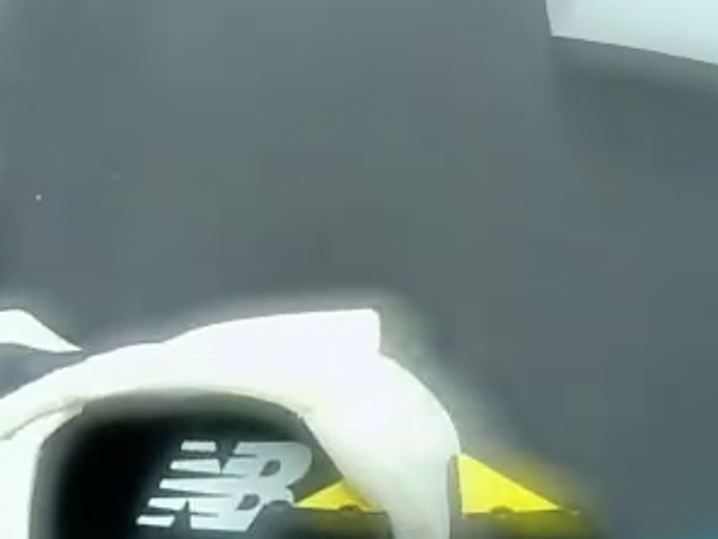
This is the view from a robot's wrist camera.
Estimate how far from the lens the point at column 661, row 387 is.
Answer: 0.240 metres
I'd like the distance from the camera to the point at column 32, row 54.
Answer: 0.260 metres
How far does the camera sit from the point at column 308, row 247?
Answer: 0.247 metres
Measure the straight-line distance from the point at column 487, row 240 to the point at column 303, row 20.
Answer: 0.156 metres
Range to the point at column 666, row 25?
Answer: 0.225 metres
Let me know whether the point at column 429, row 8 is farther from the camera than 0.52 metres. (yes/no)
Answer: no
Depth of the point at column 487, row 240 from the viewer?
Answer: 0.247 metres
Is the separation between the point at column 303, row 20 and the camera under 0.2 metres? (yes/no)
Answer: no
